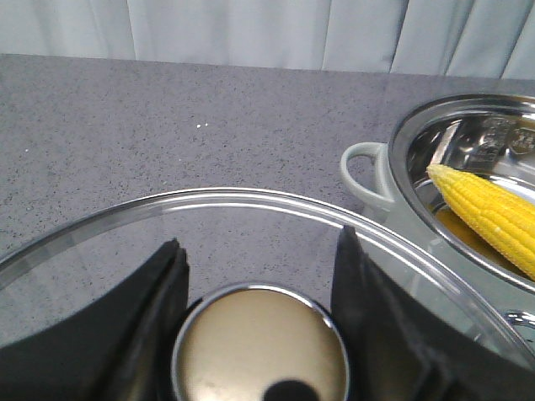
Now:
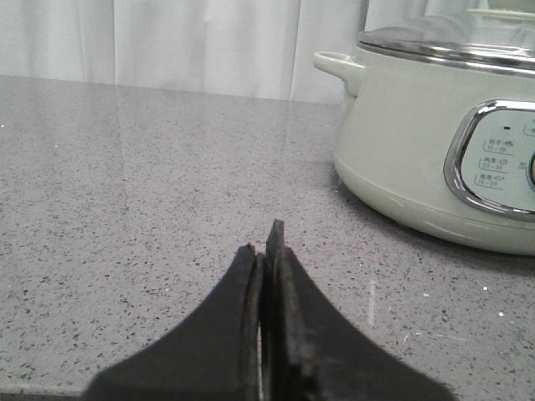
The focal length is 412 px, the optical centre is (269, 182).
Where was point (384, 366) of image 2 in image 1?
on the gripper
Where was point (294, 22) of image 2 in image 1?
out of view
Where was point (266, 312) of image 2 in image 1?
on the gripper
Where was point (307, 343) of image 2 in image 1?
on the gripper
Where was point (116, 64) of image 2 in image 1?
[134, 40]
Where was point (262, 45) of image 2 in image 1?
[291, 13]
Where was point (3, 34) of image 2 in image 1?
[12, 14]
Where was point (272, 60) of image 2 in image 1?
[302, 28]
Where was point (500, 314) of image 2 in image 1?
out of view
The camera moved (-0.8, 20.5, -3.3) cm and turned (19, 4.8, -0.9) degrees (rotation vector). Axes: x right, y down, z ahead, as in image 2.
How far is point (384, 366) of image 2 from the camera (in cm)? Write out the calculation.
Same point in image 1: it moves with the camera, so can't triangulate
Depth ≈ 6.0 cm
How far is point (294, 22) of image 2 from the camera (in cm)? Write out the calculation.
Same point in image 1: out of view, so can't triangulate
Depth ≈ 71.6 cm
